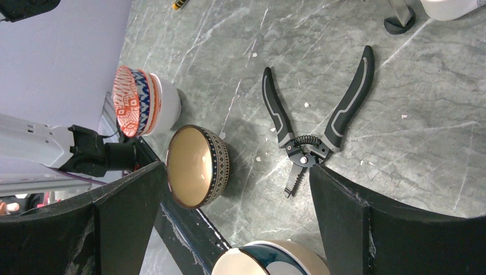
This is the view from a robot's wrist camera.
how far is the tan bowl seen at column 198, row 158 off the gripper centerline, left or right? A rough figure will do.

left 7cm

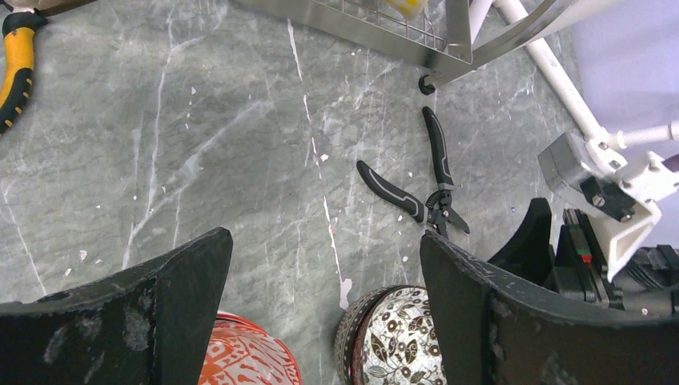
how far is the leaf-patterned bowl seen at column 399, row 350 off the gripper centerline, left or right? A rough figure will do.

right 5cm

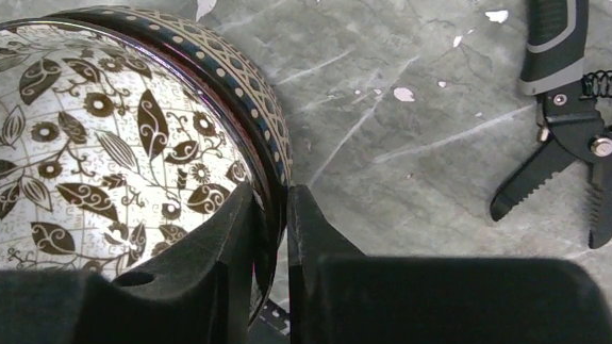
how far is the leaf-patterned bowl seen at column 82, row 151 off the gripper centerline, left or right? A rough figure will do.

left 7cm

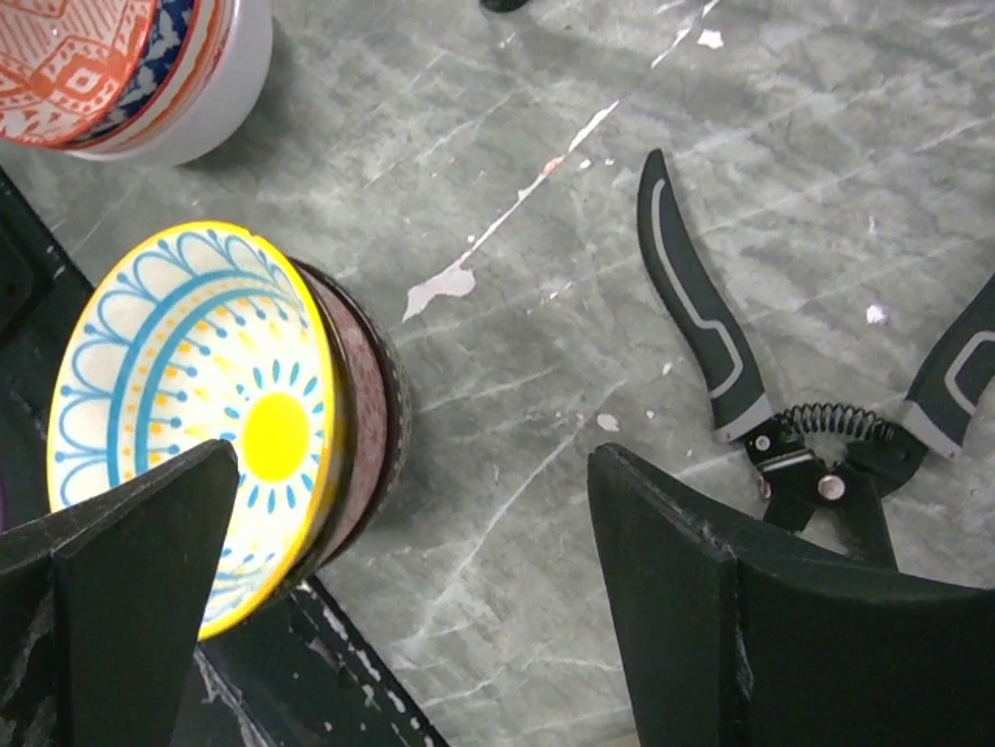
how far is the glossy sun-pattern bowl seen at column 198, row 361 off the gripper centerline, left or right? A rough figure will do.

left 8cm

